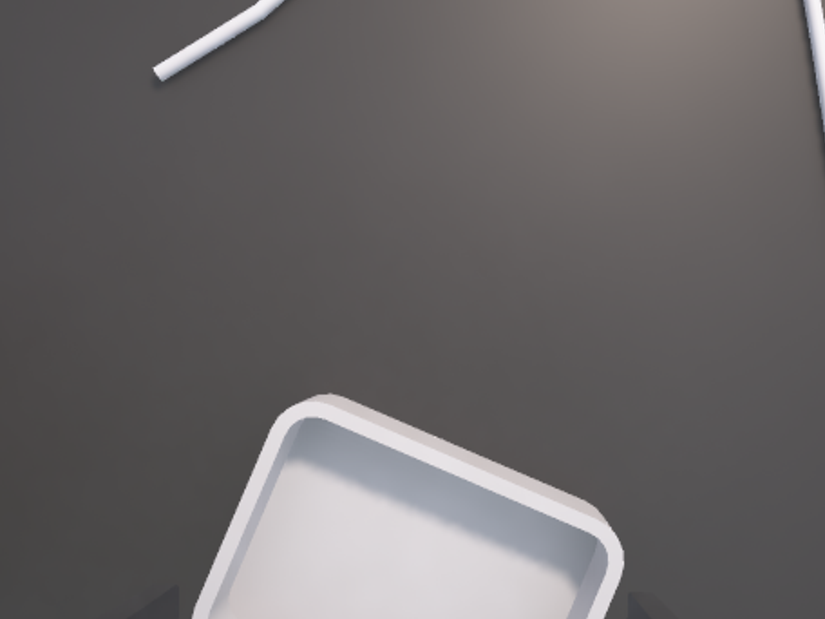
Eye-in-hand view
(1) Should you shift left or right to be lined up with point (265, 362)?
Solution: Left.
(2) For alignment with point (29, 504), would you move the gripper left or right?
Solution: Left.
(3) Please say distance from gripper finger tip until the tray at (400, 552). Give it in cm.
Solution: 10.8 cm.
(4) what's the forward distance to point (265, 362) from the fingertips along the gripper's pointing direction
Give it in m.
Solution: 0.109 m.
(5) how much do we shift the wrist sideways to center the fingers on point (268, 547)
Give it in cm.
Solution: 5.4 cm left.
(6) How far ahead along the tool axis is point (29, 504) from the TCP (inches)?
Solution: 4.3 in.
